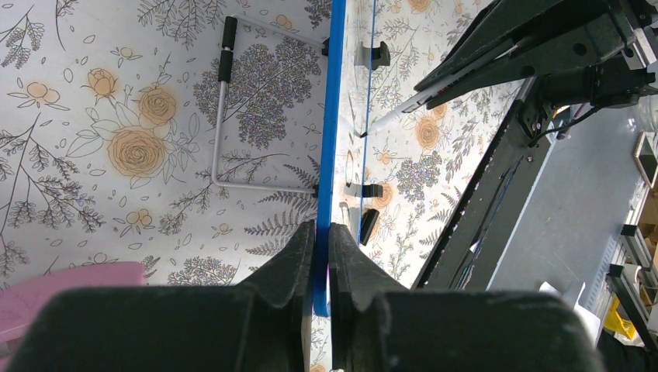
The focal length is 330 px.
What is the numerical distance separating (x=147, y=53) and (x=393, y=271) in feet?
1.109

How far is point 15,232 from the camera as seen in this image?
0.738 feet

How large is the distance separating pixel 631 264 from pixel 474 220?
64.7 cm

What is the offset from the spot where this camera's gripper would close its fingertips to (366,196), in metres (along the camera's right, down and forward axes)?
(0.039, -0.012, 0.191)

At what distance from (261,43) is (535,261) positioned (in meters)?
0.570

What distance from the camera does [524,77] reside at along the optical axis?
202mm

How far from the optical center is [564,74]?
531 mm

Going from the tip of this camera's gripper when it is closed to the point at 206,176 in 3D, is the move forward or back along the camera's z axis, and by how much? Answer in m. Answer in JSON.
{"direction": "forward", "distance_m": 0.139}

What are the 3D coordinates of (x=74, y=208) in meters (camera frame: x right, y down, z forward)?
(-0.187, 0.014, 0.241)

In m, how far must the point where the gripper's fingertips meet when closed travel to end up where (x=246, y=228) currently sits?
0.178

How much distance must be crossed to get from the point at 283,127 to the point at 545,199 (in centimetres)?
51.2

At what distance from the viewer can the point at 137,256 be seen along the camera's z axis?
263mm

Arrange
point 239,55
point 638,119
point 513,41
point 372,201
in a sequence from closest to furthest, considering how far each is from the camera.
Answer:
1. point 513,41
2. point 239,55
3. point 372,201
4. point 638,119

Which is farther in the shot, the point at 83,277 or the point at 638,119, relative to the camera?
the point at 638,119

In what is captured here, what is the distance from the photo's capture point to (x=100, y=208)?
0.249 metres

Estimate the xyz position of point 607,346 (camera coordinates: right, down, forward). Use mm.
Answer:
(713, 403, 849)

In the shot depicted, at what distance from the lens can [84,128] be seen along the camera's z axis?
24.2cm

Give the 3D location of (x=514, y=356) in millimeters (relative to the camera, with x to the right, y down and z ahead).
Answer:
(17, 15, 30)

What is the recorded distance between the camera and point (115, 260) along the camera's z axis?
0.256 m

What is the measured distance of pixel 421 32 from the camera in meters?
0.414

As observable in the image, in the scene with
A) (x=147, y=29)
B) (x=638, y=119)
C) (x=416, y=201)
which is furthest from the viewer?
(x=638, y=119)

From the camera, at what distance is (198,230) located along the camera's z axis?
11.28 inches

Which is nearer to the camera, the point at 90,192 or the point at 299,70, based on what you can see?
the point at 90,192

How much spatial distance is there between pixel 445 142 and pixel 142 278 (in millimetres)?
381

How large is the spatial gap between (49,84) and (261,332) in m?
0.283

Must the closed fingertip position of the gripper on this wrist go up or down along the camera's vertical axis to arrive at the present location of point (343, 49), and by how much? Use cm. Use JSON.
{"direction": "up", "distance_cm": 7.6}

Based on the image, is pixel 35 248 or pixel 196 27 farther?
pixel 196 27
